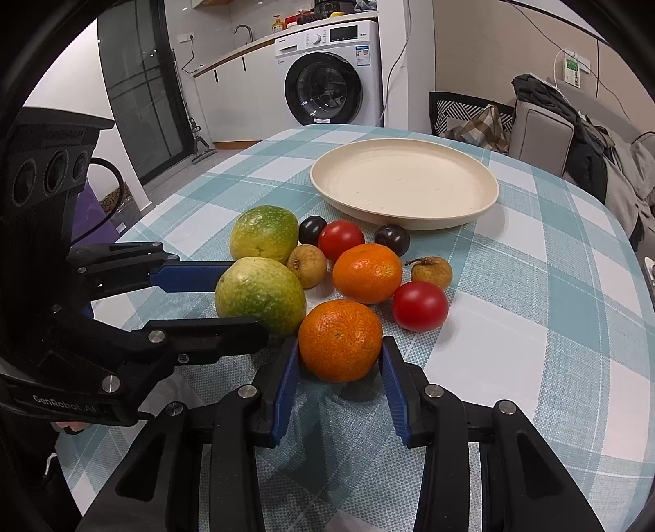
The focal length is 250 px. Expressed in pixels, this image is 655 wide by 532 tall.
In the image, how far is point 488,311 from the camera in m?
0.145

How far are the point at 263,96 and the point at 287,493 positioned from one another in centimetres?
182.0

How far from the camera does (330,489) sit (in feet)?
0.292

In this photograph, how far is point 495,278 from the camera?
16.2 centimetres

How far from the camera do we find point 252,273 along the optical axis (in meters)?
0.114

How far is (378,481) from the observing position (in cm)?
9.0

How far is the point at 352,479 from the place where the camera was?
9.2cm

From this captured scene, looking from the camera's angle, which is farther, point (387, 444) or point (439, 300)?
point (439, 300)

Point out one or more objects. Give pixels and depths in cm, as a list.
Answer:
- empty cream plate (409,148): 29.0 cm
- washing machine (327,73): 104.1 cm

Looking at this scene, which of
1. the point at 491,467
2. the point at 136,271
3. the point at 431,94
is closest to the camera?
the point at 491,467

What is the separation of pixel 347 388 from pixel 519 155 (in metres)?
0.955

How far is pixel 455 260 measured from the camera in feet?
0.580

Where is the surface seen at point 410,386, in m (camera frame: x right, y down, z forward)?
(0.025, 0.037, 0.082)

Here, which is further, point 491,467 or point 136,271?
point 136,271

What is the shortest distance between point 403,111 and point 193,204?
107.4cm

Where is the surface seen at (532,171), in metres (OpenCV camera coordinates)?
(0.313, -0.181, 0.287)

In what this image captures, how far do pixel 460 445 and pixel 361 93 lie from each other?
49.72 inches

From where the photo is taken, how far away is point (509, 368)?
11.7cm
